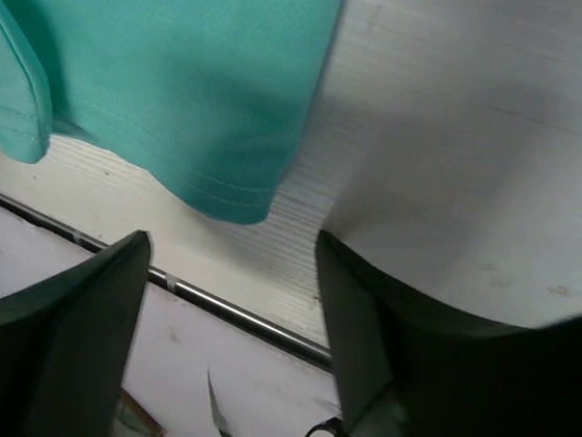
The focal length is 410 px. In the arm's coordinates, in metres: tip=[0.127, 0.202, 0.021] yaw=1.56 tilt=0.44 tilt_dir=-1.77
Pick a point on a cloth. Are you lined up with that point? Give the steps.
Cloth: at (172, 53)
Going straight down, the gripper lands at: (245, 219)
Gap right in the image: about -0.021 m
Gap up in the image: about 0.066 m
Image right, in the arm's axes = (cos(yaw), sin(yaw)) = (cos(1.56), sin(1.56)) = (0.011, 1.000)
Image up, in the arm's axes = (-sin(yaw), cos(yaw)) = (-1.000, 0.011)
Move = gap right * image right + gap up * image up = -0.021 * (0.011, 1.000) + 0.066 * (-1.000, 0.011) = (-0.066, -0.020) m
Target = tip + move = (0.127, 0.202) + (-0.066, -0.020) = (0.061, 0.182) m
Distance to move = sqrt((-0.066)^2 + (-0.020)^2) = 0.069 m
Lined up (within 0.02 m)? 0.069 >= 0.02, so no
